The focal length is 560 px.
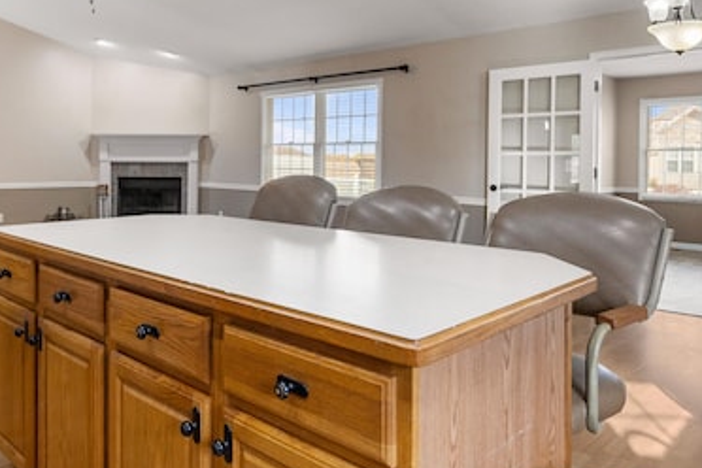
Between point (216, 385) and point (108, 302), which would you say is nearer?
point (216, 385)

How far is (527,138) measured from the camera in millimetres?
5259

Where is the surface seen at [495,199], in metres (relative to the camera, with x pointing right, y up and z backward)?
(1.32, 0.35, -5.43)

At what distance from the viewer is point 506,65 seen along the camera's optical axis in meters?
5.27

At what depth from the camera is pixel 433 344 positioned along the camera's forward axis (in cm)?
84

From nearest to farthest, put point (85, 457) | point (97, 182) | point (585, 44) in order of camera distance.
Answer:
point (85, 457) → point (585, 44) → point (97, 182)

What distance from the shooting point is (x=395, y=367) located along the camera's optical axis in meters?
0.87

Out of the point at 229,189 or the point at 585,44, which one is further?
the point at 229,189

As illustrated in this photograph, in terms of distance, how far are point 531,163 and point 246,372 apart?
467cm

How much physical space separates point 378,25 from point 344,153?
177cm

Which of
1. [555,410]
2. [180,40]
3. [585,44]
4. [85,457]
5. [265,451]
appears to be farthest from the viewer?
[180,40]

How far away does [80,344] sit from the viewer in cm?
150

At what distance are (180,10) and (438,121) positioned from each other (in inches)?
116

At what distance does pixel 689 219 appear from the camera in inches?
335

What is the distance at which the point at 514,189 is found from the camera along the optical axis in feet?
17.6

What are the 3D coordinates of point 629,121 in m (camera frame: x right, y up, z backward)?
(4.10, 1.72, -8.78)

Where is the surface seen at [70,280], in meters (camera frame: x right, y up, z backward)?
(-0.79, -0.13, -1.51)

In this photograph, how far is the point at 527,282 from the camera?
1260 mm

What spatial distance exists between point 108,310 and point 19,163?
271 inches

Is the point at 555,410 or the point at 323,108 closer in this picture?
the point at 555,410

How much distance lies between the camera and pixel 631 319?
1641mm

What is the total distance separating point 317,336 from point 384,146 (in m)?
5.43

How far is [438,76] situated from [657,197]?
15.7 ft
